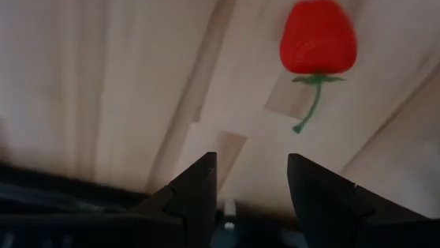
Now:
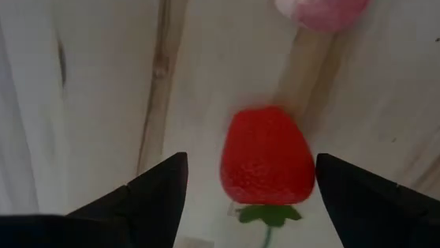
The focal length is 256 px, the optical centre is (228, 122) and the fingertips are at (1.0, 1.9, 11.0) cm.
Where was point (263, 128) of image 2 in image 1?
[316, 14]
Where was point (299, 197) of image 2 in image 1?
[345, 66]
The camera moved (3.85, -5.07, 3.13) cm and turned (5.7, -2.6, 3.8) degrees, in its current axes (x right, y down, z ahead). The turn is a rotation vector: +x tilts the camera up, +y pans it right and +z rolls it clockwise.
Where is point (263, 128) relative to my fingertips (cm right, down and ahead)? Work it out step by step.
In image 1: (316, 14)
Lens distortion: small
Corrected for the turn = (316, 14) rotated by (-5.7, 2.6, -3.8) degrees = (319, 36)
Disparity in y = 36 - 128 = -92 px
Pixels from centre = 36 - 122 = -86 px
Depth = (focal length · move down - pixels from centre · move ahead) / disparity = (256 · (-5.07) - (-86) · 3.13) / (-92) = (-1297.92 - (-269.18)) / (-92) = -1028.74 / (-92) = 11.2 cm
Right of the camera = (x - centre x) · depth / focal length = (263 - 228) · 11.2 / 256 = 1.5 cm
Down from the camera = (y - centre y) · depth / focal length = (128 - 122) · 11.2 / 256 = 0.3 cm
Offset = (right, down, depth) - fingertips = (1.5, 0.3, 11.2) - (1.0, 1.9, 11.0) = (0.5, -1.6, 0.2) cm
Between the fingers? maybe
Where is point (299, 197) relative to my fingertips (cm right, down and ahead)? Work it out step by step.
In image 1: (345, 66)
Lens distortion: small
Corrected for the turn = (345, 66) rotated by (-5.7, 2.6, -3.8) degrees = (354, 83)
Disparity in y = 83 - 197 = -114 px
Pixels from centre = 83 - 122 = -39 px
Depth = (focal length · move down - pixels from centre · move ahead) / disparity = (256 · (-5.07) - (-39) · 3.13) / (-114) = (-1297.92 - (-122.07)) / (-114) = -1175.85 / (-114) = 10.3 cm
Right of the camera = (x - centre x) · depth / focal length = (299 - 228) · 10.3 / 256 = 2.9 cm
Down from the camera = (y - centre y) · depth / focal length = (197 - 122) · 10.3 / 256 = 3.0 cm
Offset = (right, down, depth) - fingertips = (2.9, 3.0, 10.3) - (1.0, 1.9, 11.0) = (1.9, 1.1, -0.7) cm
Between the fingers? yes
